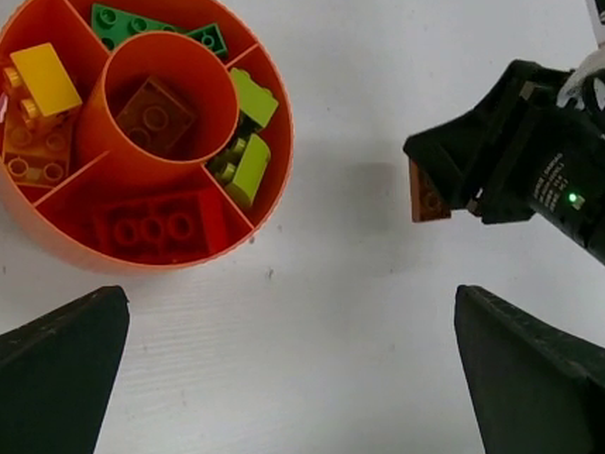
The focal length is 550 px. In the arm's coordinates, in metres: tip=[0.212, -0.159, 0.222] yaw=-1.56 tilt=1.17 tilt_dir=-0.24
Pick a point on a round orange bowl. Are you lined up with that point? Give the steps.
Round orange bowl: pixel (105, 179)
Where the gripper would land if lowered vertically: (117, 330)
Offset right in the image ≈ -0.025 m
Offset up in the image ≈ 0.069 m
Image right, in the arm's axes = (cos(yaw), sin(yaw)) = (cos(-1.56), sin(-1.56)) = (0.011, -1.000)
Image up, in the arm's axes = (-sin(yaw), cos(yaw)) = (1.000, 0.011)
Move = offset right * image right + offset up * image up = -0.025 * (0.011, -1.000) + 0.069 * (1.000, 0.011) = (0.069, 0.026) m
New position = tip + move = (0.212, -0.159) + (0.069, 0.026) = (0.281, -0.133) m
Distance to move = sqrt(0.069^2 + 0.026^2) = 0.074 m
Lined up (within 0.02 m)? 0.074 >= 0.02, so no
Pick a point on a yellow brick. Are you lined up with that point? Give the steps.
Yellow brick: pixel (43, 74)
Where the gripper would land if lowered vertically: (117, 330)
Offset right in the image ≈ -0.059 m
Offset up in the image ≈ 0.111 m
Image right, in the arm's axes = (cos(yaw), sin(yaw)) = (cos(-1.56), sin(-1.56)) = (0.011, -1.000)
Image up, in the arm's axes = (-sin(yaw), cos(yaw)) = (1.000, 0.011)
Move = offset right * image right + offset up * image up = -0.059 * (0.011, -1.000) + 0.111 * (1.000, 0.011) = (0.110, 0.060) m
New position = tip + move = (0.212, -0.159) + (0.110, 0.060) = (0.322, -0.099) m
Distance to move = sqrt(0.110^2 + 0.060^2) = 0.125 m
Lined up (within 0.02 m)? 0.125 >= 0.02, so no
